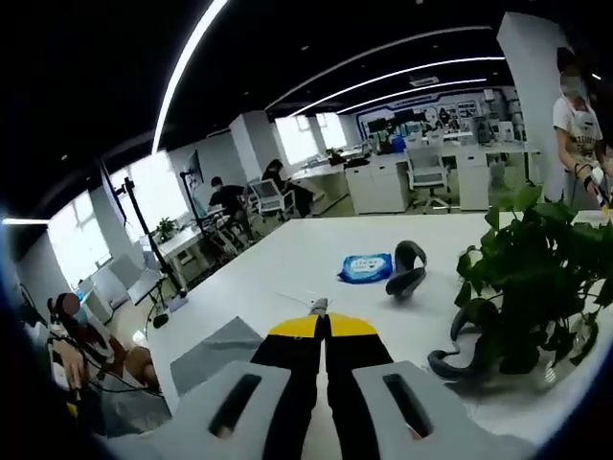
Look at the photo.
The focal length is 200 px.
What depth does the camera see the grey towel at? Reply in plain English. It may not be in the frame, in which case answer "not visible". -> From the viewpoint of this photo, the grey towel is 45cm away.
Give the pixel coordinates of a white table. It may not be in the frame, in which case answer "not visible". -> column 288, row 258
